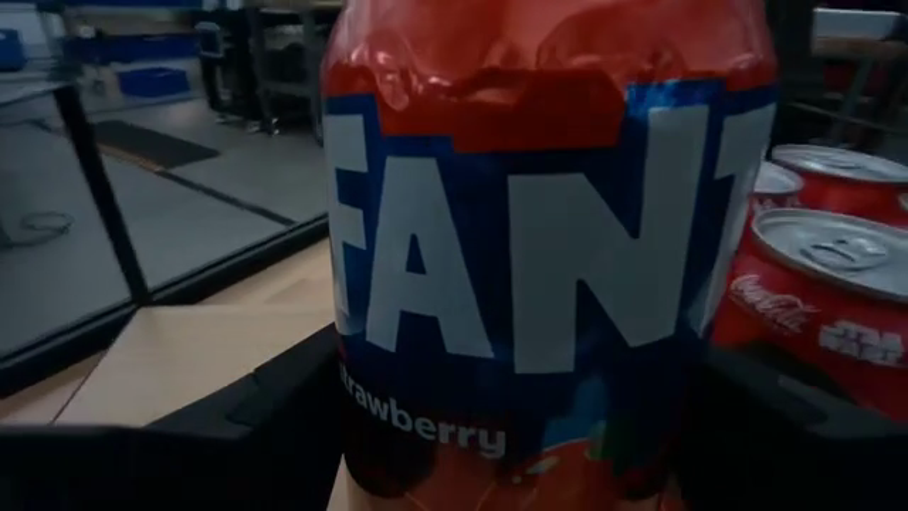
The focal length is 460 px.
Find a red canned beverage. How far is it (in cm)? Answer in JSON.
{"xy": [544, 155], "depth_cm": 5.4}
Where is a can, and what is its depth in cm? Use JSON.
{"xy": [856, 183], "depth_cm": 20.6}
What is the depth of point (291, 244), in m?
0.450
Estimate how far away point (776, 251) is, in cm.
13.8
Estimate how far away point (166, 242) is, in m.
2.127
